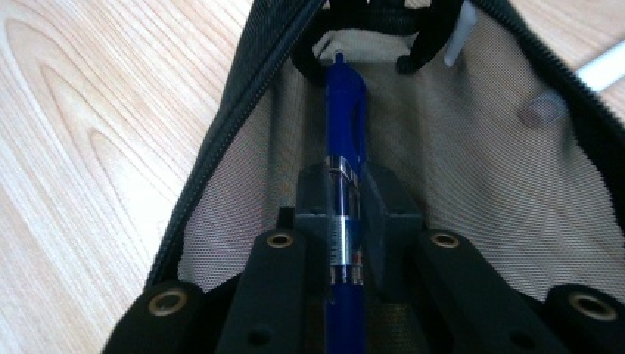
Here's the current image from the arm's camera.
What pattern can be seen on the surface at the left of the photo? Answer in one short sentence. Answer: It has a light wood-grain pattern with curved lines.
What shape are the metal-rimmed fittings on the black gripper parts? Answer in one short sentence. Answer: They are round, like small rings.
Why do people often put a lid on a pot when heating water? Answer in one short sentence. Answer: A lid keeps the heat in so the water boils faster.
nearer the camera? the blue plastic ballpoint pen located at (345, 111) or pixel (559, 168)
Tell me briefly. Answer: The nearer one is the blue plastic ballpoint pen located at (345, 111).
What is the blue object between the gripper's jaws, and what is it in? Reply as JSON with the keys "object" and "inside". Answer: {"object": "pen", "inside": "open zippered pouch"}
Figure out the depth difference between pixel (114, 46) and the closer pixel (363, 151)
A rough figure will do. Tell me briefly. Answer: Depth difference is 6 cm.
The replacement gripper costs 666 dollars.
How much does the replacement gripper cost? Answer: 666 dollars
